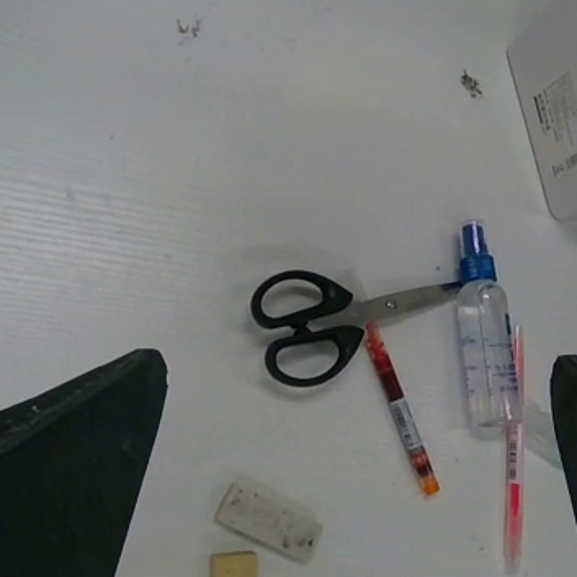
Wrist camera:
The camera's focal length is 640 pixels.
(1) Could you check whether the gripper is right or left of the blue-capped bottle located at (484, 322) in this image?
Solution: left
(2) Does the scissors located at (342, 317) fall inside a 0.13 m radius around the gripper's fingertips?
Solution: No.
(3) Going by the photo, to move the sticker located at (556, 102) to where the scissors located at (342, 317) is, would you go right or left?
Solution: left
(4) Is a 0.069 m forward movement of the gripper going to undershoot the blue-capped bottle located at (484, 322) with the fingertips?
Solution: Yes.
